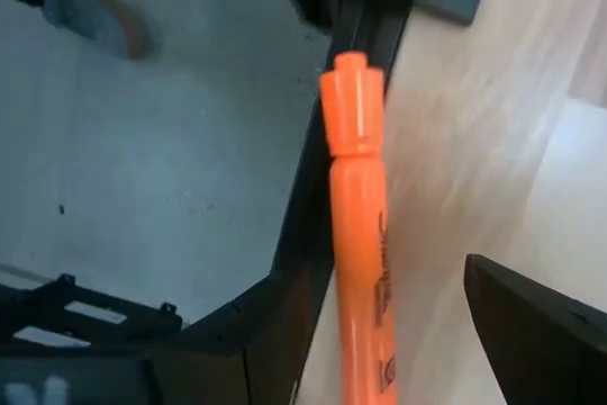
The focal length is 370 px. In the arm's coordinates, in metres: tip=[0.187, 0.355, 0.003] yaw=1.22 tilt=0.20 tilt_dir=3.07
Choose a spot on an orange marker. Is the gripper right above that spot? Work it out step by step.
Orange marker: at (358, 203)
Spot straight below the gripper: (388, 266)
Offset right in the image ≈ -0.009 m
Offset up in the image ≈ 0.019 m
Image right, in the arm's axes = (cos(yaw), sin(yaw)) = (cos(1.22), sin(1.22)) = (0.344, 0.939)
Image up, in the arm's axes = (-sin(yaw), cos(yaw)) = (-0.939, 0.344)
Move = offset right × image right + offset up × image up = -0.009 × (0.344, 0.939) + 0.019 × (-0.939, 0.344) = (-0.021, -0.002) m
New position = tip + move = (0.187, 0.355) + (-0.021, -0.002) = (0.166, 0.353) m
Distance to move = √((-0.021)² + (-0.002)²) = 0.021 m
Lined up (within 0.02 m)? 0.021 ≥ 0.02, so no
